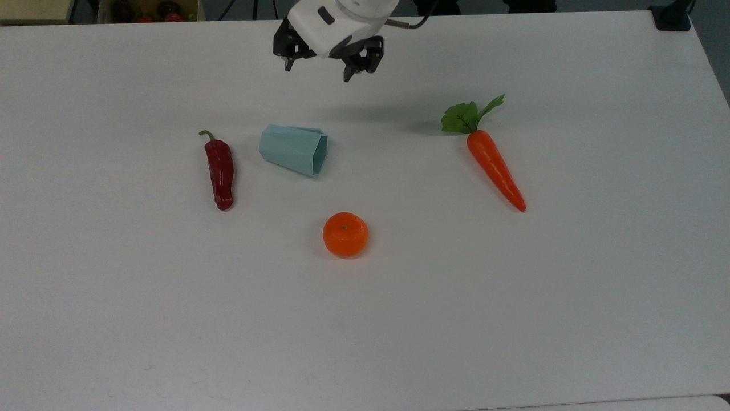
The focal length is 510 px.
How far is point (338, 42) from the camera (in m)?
0.588
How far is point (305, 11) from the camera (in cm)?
57.8
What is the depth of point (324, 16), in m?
0.581
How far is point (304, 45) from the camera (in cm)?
72.0
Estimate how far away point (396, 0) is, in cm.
58.1
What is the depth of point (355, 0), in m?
0.562
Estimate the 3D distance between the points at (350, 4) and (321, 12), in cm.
3.6
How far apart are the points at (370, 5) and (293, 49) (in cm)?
19.7
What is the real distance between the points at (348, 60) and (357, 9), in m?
0.156
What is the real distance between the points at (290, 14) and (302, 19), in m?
0.016
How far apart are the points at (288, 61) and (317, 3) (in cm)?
17.5
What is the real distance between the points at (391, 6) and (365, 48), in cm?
13.7
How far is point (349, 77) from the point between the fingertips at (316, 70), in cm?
5.3
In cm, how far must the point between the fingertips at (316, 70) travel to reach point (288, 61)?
5.8
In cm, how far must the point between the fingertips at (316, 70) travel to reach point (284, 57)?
6.1
